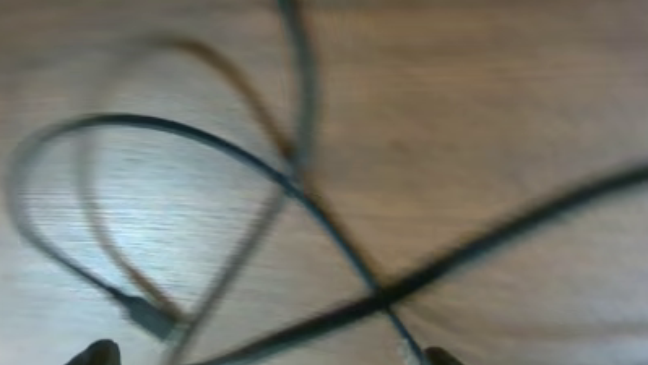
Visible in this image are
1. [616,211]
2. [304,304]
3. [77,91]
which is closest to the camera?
[616,211]

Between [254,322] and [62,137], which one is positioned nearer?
[62,137]

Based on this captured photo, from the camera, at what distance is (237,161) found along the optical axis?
0.189 metres

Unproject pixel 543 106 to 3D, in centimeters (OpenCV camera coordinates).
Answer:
(6.1, -2.1, 15.4)

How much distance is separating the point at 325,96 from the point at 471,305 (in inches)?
3.63

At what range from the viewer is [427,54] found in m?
0.154

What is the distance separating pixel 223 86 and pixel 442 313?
114 millimetres

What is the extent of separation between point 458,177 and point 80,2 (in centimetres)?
13.9

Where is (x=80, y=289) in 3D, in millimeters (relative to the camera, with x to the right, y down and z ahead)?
(-120, 53, 250)

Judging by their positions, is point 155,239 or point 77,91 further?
point 155,239

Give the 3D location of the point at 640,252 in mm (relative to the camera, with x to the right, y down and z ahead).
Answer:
(95, 21, 169)

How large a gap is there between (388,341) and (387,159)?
0.266ft

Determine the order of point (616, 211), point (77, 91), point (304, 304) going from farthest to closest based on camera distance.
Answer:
point (304, 304) → point (77, 91) → point (616, 211)

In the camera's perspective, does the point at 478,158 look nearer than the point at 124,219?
Yes

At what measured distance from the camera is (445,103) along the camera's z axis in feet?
0.525

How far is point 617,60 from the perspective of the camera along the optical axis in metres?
0.143

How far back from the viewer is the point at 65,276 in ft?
0.814

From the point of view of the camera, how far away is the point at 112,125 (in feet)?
0.639

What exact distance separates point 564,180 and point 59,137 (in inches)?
7.24

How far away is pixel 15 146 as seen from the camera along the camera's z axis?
0.214m

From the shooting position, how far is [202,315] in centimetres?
23.5

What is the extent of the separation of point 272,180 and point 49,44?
0.316ft

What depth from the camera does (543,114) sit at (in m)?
0.155
